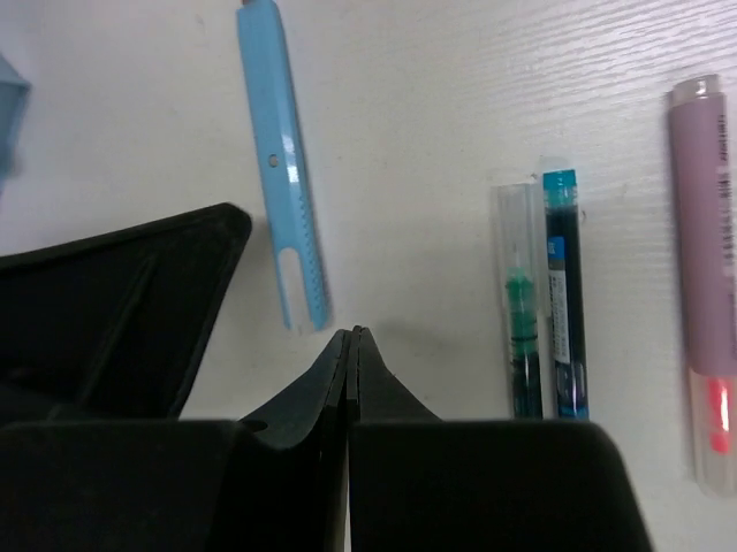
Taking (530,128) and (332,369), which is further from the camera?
(530,128)

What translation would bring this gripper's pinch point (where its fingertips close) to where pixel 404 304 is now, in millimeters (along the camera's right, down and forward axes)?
(18, -10, 21)

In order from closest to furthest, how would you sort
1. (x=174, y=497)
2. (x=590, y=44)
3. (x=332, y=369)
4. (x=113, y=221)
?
(x=174, y=497)
(x=332, y=369)
(x=590, y=44)
(x=113, y=221)

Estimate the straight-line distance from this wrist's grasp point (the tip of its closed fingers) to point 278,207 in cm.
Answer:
6.0

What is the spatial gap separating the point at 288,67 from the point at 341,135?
33mm

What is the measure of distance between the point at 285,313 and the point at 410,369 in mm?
55

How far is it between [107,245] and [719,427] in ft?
0.606

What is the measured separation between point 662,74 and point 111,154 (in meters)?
0.225

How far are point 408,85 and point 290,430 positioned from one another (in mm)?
123

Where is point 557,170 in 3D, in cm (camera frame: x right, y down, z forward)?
(5.7, -3.3, 13.9)

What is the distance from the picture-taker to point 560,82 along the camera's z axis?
134 millimetres

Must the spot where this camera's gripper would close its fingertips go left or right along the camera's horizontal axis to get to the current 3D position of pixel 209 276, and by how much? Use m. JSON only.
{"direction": "left", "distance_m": 0.047}

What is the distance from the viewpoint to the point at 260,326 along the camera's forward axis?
0.202 m

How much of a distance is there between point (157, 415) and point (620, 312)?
0.142 metres

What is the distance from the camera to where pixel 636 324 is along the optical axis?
0.458ft

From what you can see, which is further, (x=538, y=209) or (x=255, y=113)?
(x=255, y=113)

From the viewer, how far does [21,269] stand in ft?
0.384

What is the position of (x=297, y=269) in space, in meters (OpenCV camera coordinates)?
(-0.028, -0.004, 0.176)

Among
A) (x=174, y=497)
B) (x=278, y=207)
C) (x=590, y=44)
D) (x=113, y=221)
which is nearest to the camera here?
(x=174, y=497)

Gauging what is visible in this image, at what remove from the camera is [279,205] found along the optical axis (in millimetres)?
172

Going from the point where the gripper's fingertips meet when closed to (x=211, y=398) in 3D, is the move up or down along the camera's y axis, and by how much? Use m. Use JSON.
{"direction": "down", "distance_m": 0.040}

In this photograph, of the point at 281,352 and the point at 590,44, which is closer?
the point at 590,44

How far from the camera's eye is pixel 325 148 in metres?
0.169

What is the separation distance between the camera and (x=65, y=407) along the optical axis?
0.359ft

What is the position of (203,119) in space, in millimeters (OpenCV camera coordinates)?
(-70, -67, 189)

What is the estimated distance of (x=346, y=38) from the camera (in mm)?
157

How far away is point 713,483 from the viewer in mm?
140
